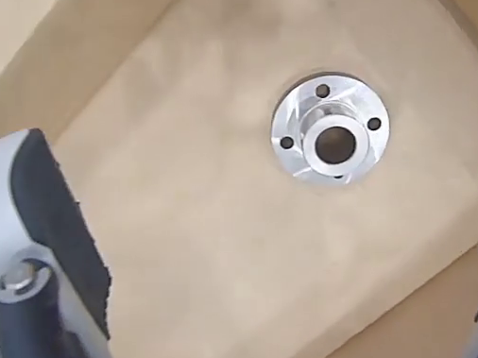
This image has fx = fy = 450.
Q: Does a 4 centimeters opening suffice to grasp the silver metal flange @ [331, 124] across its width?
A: no
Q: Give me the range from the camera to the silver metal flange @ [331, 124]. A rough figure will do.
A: 8 inches
